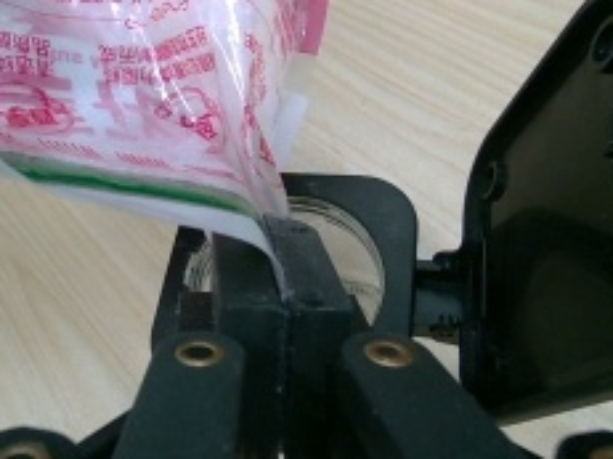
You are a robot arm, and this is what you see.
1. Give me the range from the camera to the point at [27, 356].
255 mm
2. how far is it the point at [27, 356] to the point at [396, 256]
185 mm
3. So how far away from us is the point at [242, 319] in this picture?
80 mm
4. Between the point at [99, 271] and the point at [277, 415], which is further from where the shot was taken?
The point at [99, 271]
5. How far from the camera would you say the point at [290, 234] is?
110 mm
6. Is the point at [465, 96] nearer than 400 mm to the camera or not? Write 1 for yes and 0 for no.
1
